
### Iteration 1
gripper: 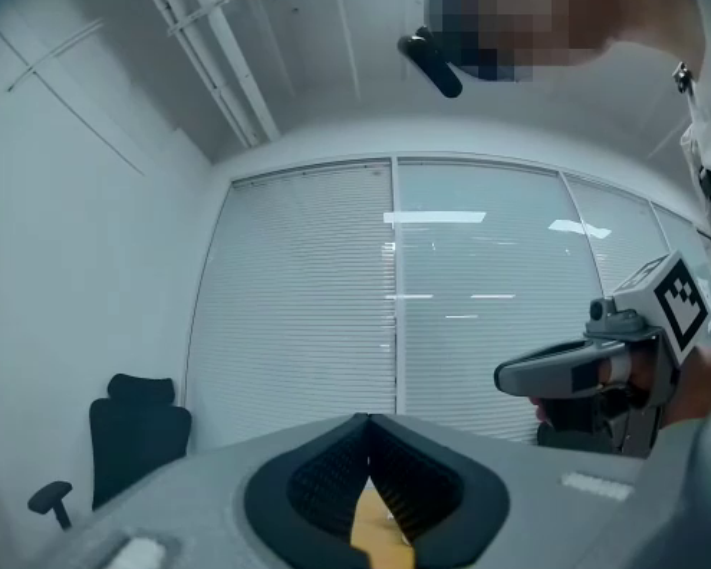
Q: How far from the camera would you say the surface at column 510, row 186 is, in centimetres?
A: 102cm

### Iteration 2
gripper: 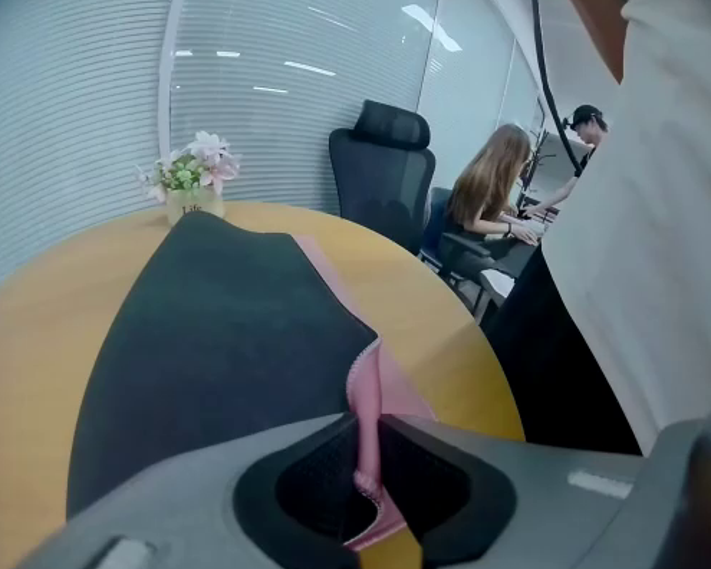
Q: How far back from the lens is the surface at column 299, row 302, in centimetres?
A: 20cm
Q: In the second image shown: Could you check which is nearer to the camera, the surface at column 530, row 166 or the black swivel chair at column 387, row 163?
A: The black swivel chair at column 387, row 163
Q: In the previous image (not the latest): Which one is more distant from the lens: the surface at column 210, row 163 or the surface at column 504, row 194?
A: The surface at column 210, row 163
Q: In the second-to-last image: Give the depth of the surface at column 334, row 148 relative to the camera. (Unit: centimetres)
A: 127cm
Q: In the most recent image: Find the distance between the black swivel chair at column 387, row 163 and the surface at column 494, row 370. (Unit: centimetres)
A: 97cm
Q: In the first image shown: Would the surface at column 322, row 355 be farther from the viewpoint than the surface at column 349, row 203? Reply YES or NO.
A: NO
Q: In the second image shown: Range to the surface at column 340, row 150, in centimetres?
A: 82cm
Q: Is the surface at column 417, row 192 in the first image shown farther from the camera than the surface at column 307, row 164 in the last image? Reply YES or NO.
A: YES
